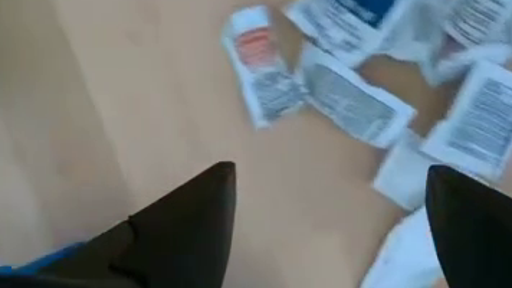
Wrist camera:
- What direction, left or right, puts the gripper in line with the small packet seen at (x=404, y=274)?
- right
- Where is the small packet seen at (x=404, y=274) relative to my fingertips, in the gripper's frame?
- right by 4.7 cm / down by 10.6 cm / forward by 9.6 cm
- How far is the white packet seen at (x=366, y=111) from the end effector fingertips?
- 11.3 cm
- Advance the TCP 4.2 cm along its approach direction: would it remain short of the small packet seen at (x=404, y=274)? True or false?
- true
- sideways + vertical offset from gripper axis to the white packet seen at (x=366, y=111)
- right by 2.4 cm / down by 2.2 cm
